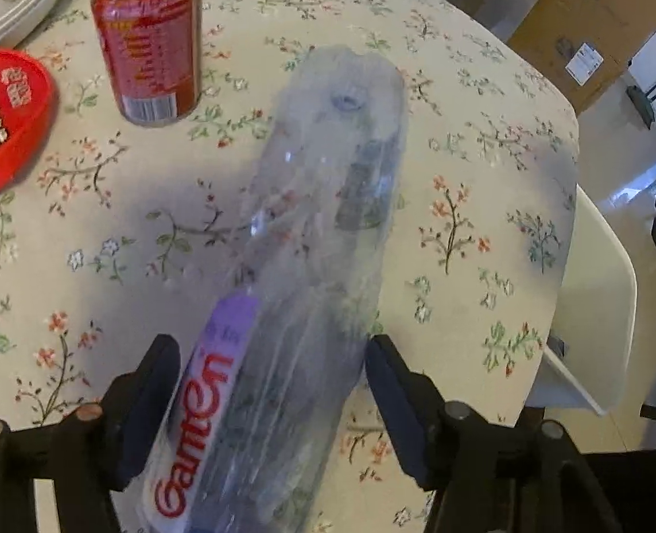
Out of the red can at [149, 35] and the spot at pixel [76, 0], the one further from the camera is the spot at pixel [76, 0].
Between the floral table at [459, 133] and the spot at pixel [125, 466], the one that lies farther from the camera is the floral table at [459, 133].
The spot at pixel [183, 468] and the spot at pixel [99, 506] differ in depth, and the closer of them is the spot at pixel [99, 506].
From the lens, the spot at pixel [158, 76] is about 0.13 m away.
